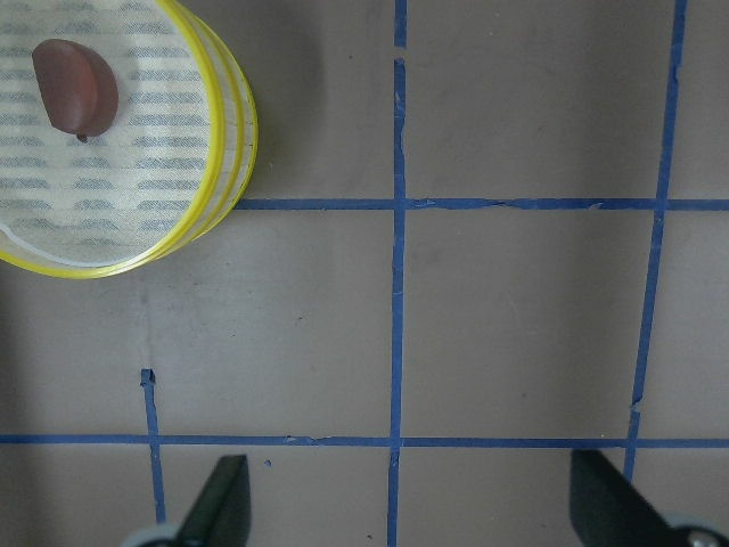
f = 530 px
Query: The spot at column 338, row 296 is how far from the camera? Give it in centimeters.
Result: 49.8 cm
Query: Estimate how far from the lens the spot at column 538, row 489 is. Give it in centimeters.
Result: 53.6 cm
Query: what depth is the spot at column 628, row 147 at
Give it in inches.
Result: 18.2 in
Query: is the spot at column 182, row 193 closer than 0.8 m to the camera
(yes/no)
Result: yes
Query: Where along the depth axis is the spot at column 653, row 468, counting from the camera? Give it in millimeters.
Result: 529 mm
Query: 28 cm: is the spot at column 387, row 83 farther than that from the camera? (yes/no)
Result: yes
